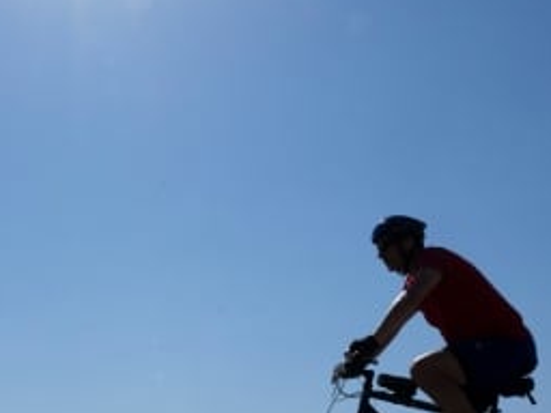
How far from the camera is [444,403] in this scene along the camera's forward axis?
23.5 ft

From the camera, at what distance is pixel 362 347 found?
24.3 ft

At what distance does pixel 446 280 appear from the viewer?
7260 millimetres

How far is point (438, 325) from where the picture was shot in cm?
740

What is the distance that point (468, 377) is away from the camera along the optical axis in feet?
23.6

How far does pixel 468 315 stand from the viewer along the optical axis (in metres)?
7.26
